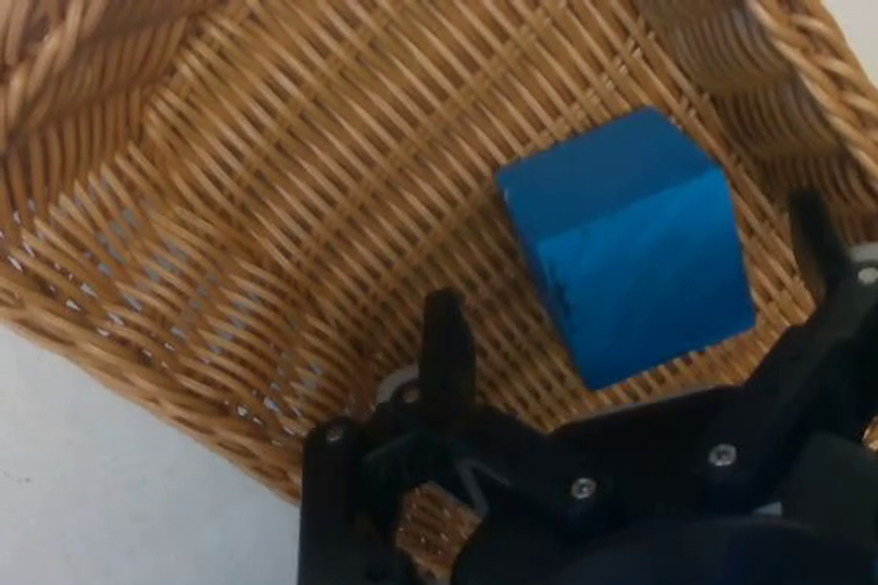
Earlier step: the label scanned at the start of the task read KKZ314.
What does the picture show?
A black gripper is reaching over a blue block that sits in a brown wicker basket on a pale surface.

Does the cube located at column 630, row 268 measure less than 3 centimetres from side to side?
no

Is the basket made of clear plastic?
No, it's brown woven wicker.

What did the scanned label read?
KKZ314

